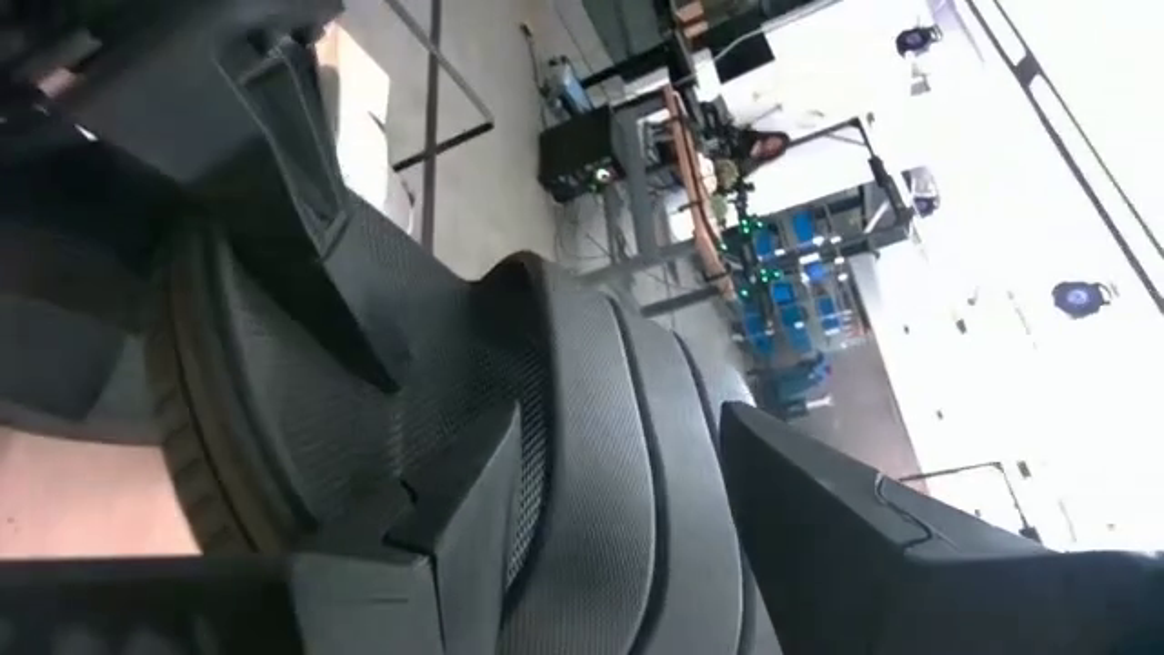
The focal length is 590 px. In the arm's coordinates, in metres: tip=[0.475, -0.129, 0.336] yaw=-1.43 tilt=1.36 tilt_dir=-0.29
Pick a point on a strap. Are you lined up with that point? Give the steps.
Strap: at (601, 419)
Going straight down, the gripper lands at: (607, 431)
Error right in the picture: about -0.001 m
Error up in the picture: about 0.002 m
Picture right, in the arm's axes = (cos(yaw), sin(yaw)) = (cos(-1.43), sin(-1.43)) = (0.140, -0.990)
Picture up, in the arm's axes = (-sin(yaw), cos(yaw)) = (0.990, 0.140)
Move = error right * picture right + error up * picture up = -0.001 * (0.140, -0.990) + 0.002 * (0.990, 0.140) = (0.002, 0.001) m
New position = tip + move = (0.475, -0.129) + (0.002, 0.001) = (0.477, -0.128) m
Distance to move = sqrt(0.002^2 + 0.001^2) = 0.002 m
Lined up (within 0.02 m)? 0.002 < 0.02, so yes
